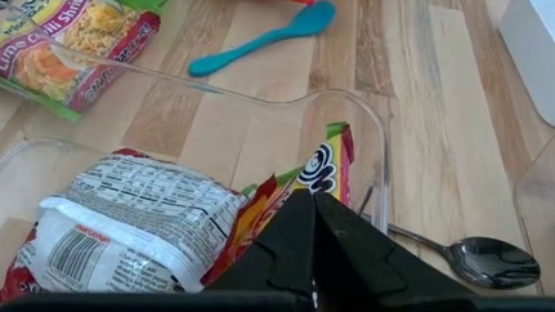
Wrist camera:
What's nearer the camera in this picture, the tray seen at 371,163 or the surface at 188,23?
The tray seen at 371,163.
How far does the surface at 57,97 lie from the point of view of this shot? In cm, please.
30.0cm.
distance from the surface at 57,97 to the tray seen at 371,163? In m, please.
0.243m.
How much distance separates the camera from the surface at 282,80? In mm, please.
384mm.
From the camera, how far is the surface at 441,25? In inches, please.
18.9in.
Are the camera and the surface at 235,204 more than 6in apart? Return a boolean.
True
